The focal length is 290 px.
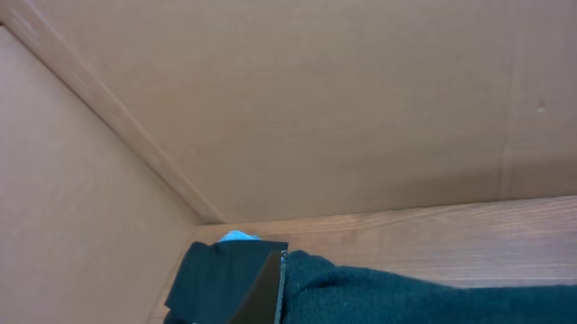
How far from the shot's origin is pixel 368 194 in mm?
644

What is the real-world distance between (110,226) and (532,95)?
0.835 metres

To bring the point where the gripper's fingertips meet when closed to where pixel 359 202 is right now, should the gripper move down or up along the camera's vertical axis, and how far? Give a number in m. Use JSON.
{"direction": "down", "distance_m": 0.056}

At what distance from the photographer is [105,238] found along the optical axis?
64.0cm

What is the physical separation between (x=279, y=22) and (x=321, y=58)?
8.2cm

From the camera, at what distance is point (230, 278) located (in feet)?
1.959

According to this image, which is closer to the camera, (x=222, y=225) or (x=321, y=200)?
(x=321, y=200)

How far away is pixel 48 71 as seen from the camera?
57.2 cm

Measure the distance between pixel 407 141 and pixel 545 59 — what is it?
8.51 inches

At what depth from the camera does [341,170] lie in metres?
0.609

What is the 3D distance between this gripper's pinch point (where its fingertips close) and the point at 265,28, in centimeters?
41.3

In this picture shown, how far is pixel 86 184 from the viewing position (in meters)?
0.616

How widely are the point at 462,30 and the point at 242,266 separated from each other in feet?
1.838

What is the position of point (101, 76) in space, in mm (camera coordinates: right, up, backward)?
(-359, 166, -555)

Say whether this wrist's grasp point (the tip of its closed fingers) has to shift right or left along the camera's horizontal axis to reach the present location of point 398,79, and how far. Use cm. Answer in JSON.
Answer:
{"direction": "right", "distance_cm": 16.9}

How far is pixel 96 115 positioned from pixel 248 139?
350 millimetres

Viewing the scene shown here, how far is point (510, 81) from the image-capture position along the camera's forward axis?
425mm

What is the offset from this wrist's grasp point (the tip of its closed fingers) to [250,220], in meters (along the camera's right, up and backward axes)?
(-0.108, -0.124, -0.714)

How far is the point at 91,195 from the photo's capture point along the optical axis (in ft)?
2.046

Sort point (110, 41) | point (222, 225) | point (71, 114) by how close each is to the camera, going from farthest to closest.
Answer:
point (222, 225), point (71, 114), point (110, 41)

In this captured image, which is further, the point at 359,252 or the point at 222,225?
the point at 222,225

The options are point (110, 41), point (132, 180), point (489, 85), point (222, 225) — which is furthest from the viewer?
point (222, 225)

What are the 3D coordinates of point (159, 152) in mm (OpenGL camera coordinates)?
(-306, 24, -686)

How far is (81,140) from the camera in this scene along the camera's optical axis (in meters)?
0.618

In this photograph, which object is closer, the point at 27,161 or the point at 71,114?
the point at 27,161

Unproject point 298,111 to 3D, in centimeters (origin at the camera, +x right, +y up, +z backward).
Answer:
(1.7, 9.3, -52.6)

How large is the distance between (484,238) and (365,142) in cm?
28.5
